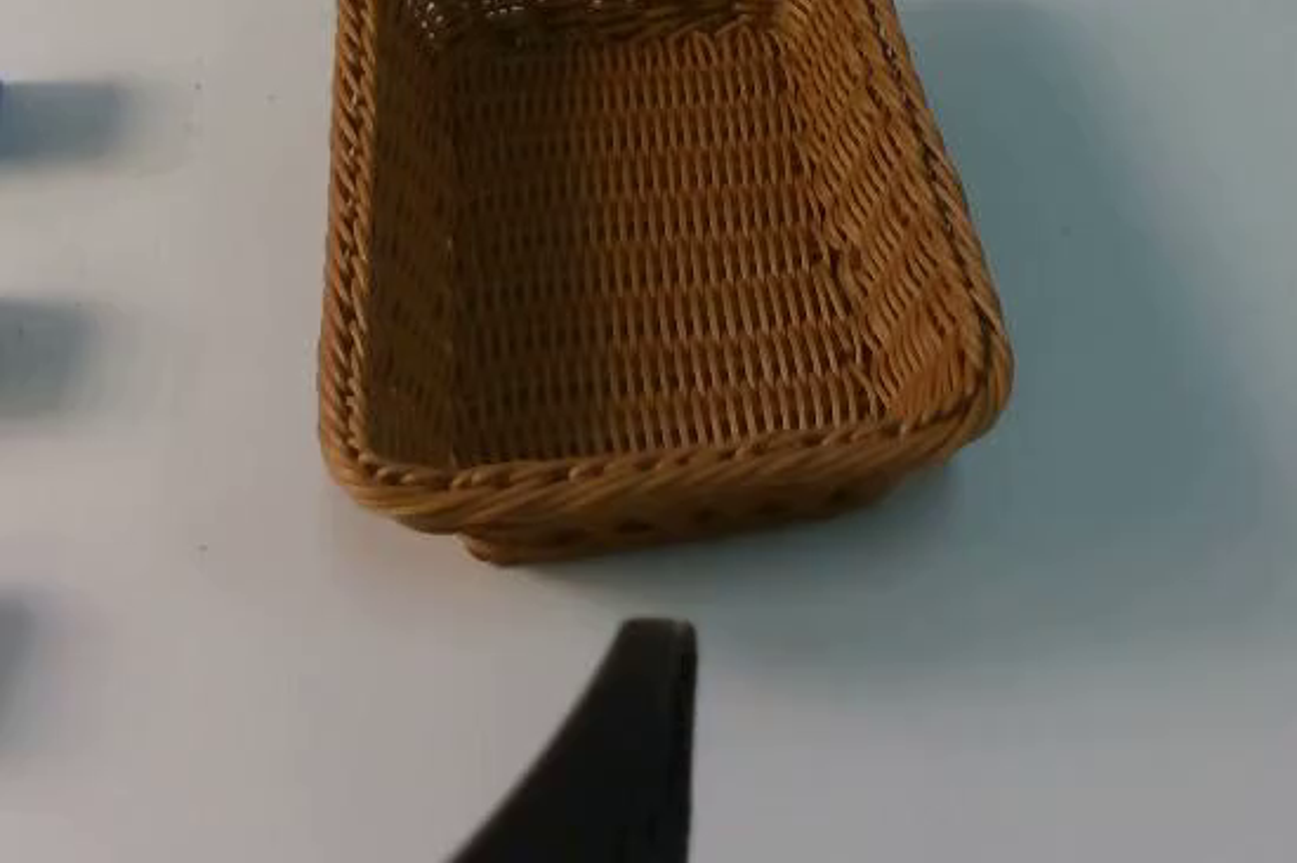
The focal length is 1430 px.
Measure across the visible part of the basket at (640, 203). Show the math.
Actual size ≈ 19.5 cm
Edge pixels: (326, 237), (964, 191)
Size in the image = √((964 − 326)² + (237 − 191)²) = 640 px
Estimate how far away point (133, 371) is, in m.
0.49
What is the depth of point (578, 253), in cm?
51.3
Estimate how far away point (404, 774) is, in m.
0.39
